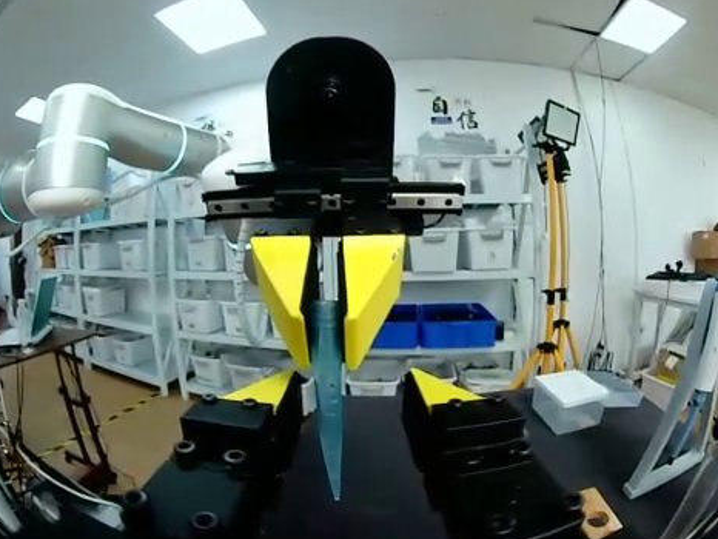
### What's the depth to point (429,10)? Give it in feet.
Approximately 5 feet

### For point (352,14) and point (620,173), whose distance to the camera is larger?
Point (620,173)

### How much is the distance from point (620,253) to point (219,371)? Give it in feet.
Approximately 11 feet

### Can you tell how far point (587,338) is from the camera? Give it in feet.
Approximately 7 feet

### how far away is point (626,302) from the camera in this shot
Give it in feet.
Approximately 7 feet

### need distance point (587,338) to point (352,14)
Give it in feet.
Approximately 10 feet

